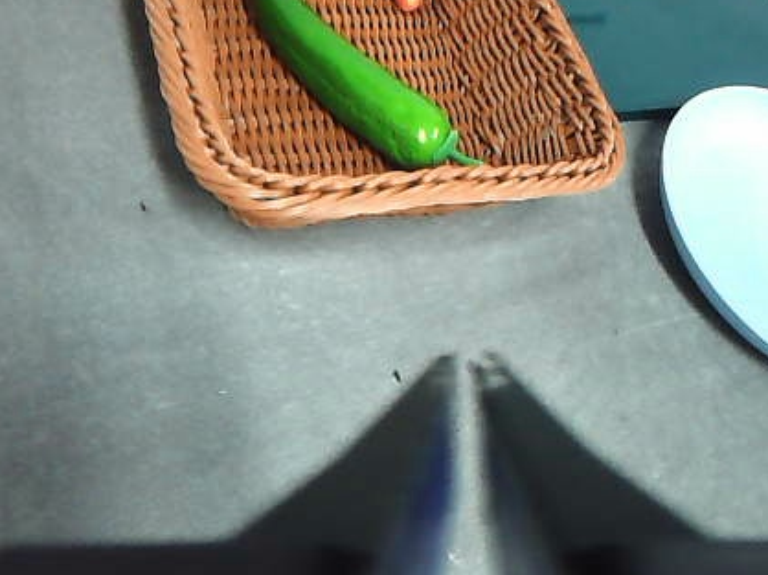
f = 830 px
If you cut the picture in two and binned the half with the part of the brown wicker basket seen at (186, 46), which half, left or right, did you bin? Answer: left
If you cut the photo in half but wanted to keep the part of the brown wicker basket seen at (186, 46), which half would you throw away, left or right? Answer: right
